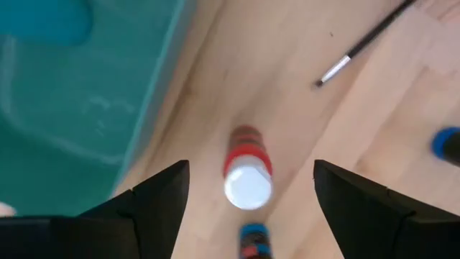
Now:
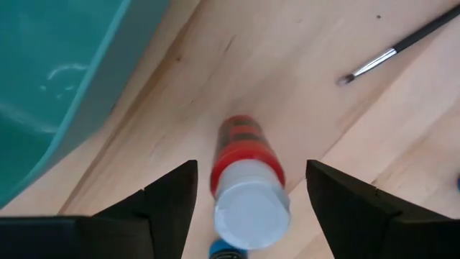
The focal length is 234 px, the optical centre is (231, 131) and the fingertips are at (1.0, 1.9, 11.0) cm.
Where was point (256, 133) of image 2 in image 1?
[254, 137]
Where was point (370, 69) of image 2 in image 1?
[333, 74]
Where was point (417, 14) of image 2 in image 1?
[360, 27]
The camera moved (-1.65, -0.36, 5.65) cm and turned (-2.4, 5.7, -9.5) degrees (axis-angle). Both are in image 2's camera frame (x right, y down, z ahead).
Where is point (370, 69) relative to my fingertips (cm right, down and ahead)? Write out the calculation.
In image 1: (333, 74)
Lens distortion: small
Without the rotation = (333, 74) rotated by (2.4, -5.7, 9.5) degrees = (316, 81)
Disparity in x = 316 - 370 = -54 px
Pixels from centre = 316 - 231 = 85 px
Depth = (focal length * move right - pixels from centre * move ahead) / disparity = (234 * (-1.65) - 85 * 5.65) / (-54) = (-386.1 - 480.25) / (-54) = -866.35 / (-54) = 16.0 cm
Right of the camera = (x - centre x) * depth / focal length = (370 - 231) * 16.0 / 234 = 9.5 cm
Down from the camera = (y - centre y) * depth / focal length = (69 - 131) * 16.0 / 234 = -4.2 cm
Offset = (right, down, depth) - fingertips = (9.5, -4.2, 16.0) - (1.0, 1.9, 11.0) = (8.5, -6.1, 5.0) cm
Would closing now pinch that exact spot? no
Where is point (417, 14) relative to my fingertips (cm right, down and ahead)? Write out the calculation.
In image 1: (360, 27)
Lens distortion: small
Without the rotation = (360, 27) rotated by (2.4, -5.7, 9.5) degrees = (348, 41)
Disparity in x = 348 - 417 = -69 px
Pixels from centre = 348 - 231 = 117 px
Depth = (focal length * move right - pixels from centre * move ahead) / disparity = (234 * (-1.65) - 117 * 5.65) / (-69) = (-386.1 - 661.05) / (-69) = -1047.15 / (-69) = 15.2 cm
Right of the camera ~ 12.3 cm
Down from the camera ~ -7.7 cm
Offset = (right, down, depth) - fingertips = (12.3, -7.7, 15.2) - (1.0, 1.9, 11.0) = (11.3, -9.6, 4.2) cm
Would closing now pinch that exact spot? no
